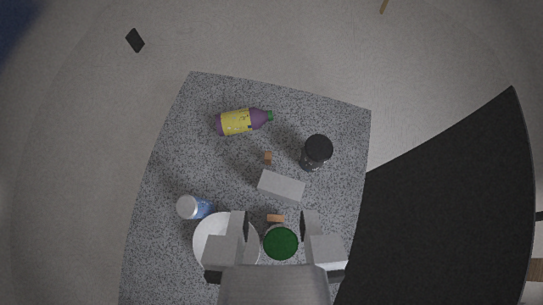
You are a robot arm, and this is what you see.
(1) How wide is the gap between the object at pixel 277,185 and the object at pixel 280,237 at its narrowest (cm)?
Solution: 5.6
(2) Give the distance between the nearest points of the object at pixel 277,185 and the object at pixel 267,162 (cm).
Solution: 4.0
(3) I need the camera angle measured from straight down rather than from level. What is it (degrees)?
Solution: 17
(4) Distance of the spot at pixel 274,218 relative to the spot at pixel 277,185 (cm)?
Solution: 11.1
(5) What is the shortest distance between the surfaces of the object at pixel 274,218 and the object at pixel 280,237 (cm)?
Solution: 0.7
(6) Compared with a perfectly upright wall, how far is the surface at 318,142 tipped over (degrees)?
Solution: 90
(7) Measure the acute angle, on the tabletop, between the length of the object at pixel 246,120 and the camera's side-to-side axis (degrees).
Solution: 11
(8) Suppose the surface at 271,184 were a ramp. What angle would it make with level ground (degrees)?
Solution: 0
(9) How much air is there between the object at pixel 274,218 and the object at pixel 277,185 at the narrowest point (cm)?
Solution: 3.2
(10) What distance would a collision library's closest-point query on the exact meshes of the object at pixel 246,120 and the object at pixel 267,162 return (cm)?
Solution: 7.4
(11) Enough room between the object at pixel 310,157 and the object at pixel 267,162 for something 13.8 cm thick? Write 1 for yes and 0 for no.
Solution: 0
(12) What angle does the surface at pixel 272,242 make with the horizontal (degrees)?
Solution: 0
